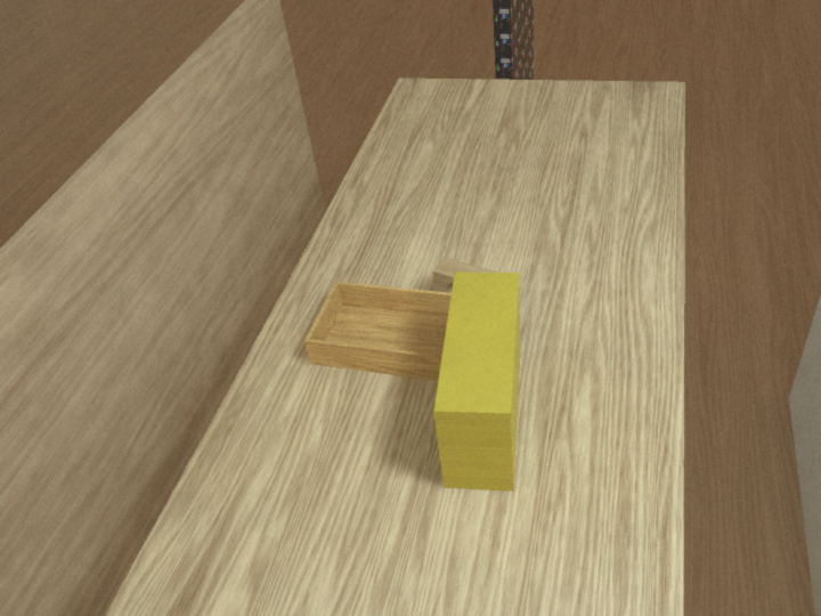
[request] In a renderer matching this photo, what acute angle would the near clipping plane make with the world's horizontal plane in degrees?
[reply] 49
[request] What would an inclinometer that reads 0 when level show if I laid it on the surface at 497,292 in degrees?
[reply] 0
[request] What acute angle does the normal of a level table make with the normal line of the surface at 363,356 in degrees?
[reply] 90
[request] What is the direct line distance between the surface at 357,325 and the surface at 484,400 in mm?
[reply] 300
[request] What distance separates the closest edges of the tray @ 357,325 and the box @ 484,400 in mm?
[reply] 4
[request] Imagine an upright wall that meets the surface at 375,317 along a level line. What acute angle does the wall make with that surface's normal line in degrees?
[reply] 0
